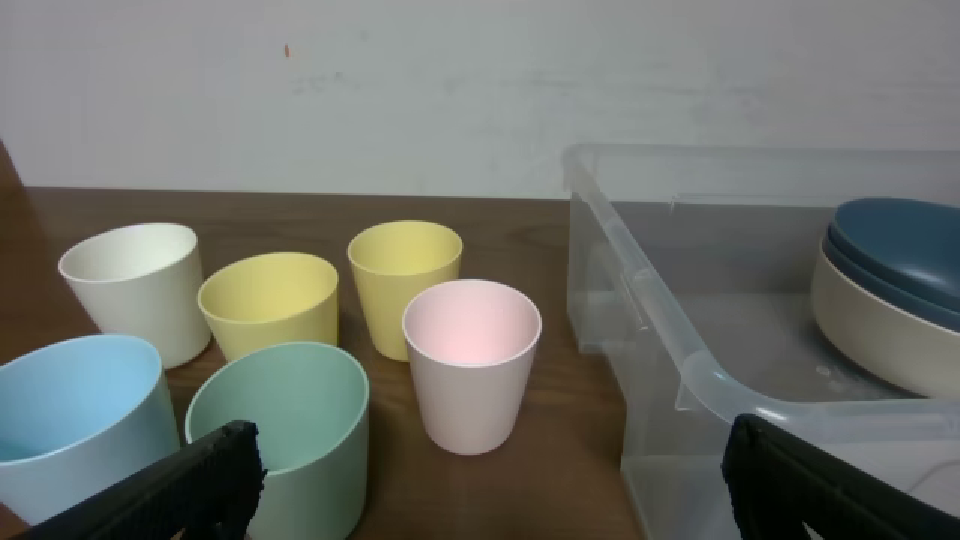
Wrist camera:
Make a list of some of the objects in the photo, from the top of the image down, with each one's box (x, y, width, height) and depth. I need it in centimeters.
- clear plastic bin: [564, 146, 396, 394], 41.4 cm
- blue bowl: [830, 198, 130, 114], 31.9 cm
- yellow cup: [348, 220, 114, 142], 36.4 cm
- white cup: [58, 224, 152, 145], 29.4 cm
- blue bowl: [822, 232, 138, 100], 28.6 cm
- cream bowl: [812, 249, 148, 150], 30.2 cm
- yellow cup: [198, 252, 141, 110], 31.5 cm
- pink cup: [402, 279, 140, 175], 31.2 cm
- light blue cup: [0, 334, 180, 191], 24.9 cm
- green cup: [184, 342, 186, 198], 25.7 cm

